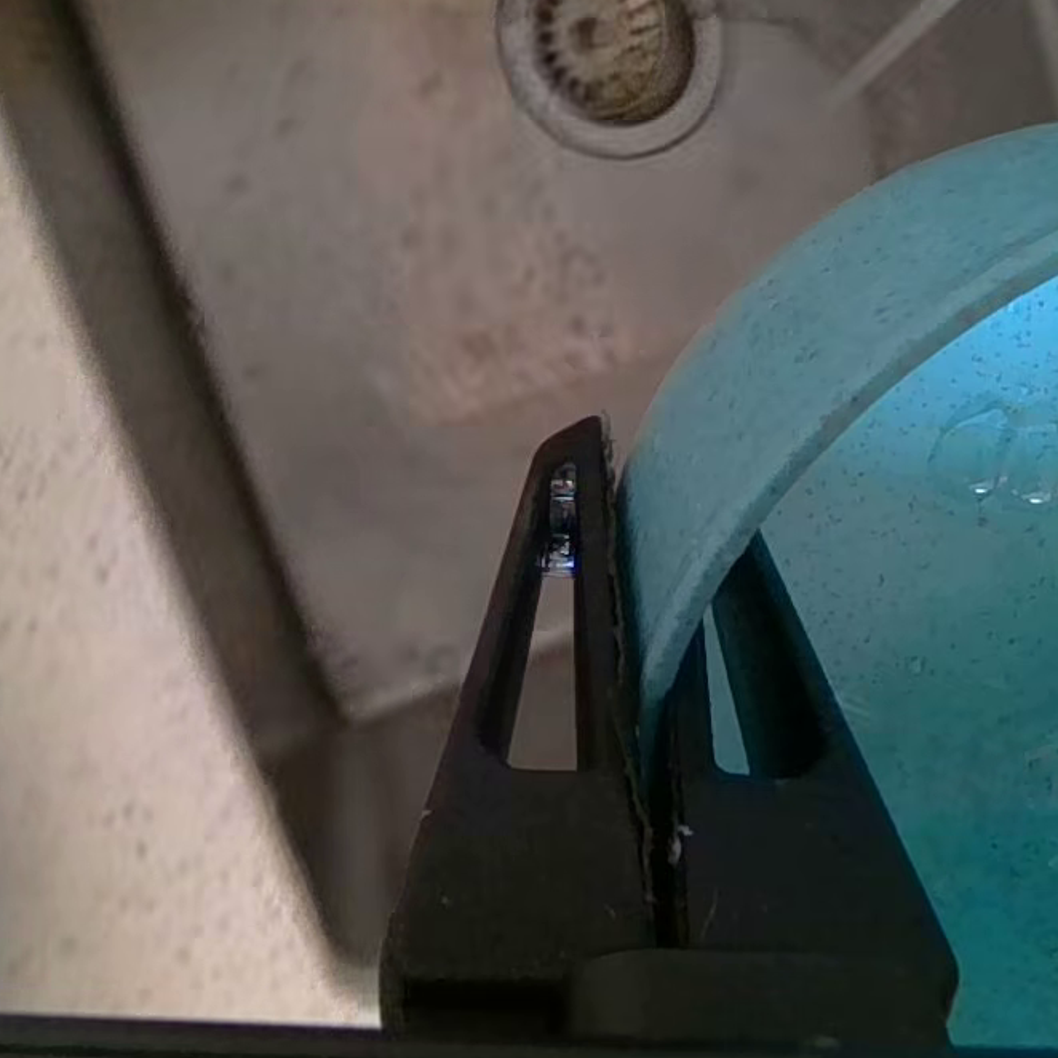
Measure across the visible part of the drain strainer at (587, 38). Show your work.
Physical span ≈ 11.2 cm
Opposite edges: (499, 38), (719, 38)
Apparent span = 719 - 499 = 220 px
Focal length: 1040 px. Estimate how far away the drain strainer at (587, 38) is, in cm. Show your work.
Distance from the camera = focal length · physical span / apparent span = 1040 · 11.2 / 220 = 52.9 cm
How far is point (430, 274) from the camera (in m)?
0.50
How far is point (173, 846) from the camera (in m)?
0.27
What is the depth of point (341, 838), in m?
0.30
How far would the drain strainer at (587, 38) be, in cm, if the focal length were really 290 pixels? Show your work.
Distance from the camera = focal length · physical span / apparent span = 290 · 11.2 / 220 = 14.8 cm
